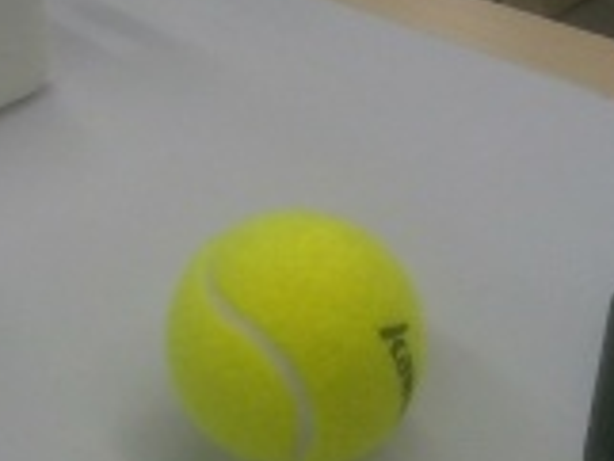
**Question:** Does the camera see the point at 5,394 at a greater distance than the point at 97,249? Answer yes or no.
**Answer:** no

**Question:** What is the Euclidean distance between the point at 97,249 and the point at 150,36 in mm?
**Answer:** approx. 170mm

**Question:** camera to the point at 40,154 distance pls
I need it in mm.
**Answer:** approx. 339mm

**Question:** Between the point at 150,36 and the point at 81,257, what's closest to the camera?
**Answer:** the point at 81,257

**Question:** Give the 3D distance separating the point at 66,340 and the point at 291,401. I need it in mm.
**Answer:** approx. 100mm

